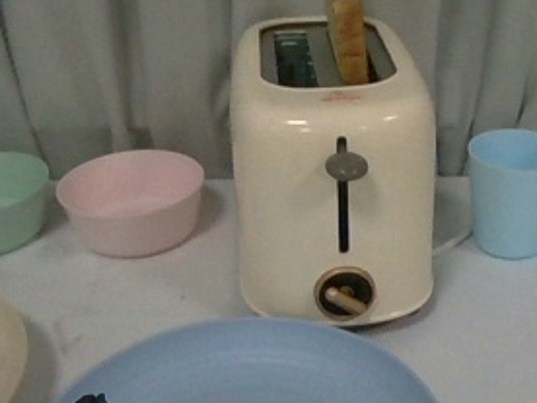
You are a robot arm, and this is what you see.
Input: Can you estimate how long the cream toaster @ column 335, row 158 is (cm)? Digits only.
Output: 19
Input: What's nearer the camera in this picture, the blue cup @ column 508, row 226 or the cream toaster @ column 335, row 158?
Output: cream toaster
Input: Please work out how wide the cream toaster @ column 335, row 158 is. (Unit: cm) Digits only.
Output: 13
Input: If you measured straight from the blue cup @ column 508, row 226 to the cream toaster @ column 335, row 158 with a ruler, what would you get (cm)? Digits only.
Output: 20
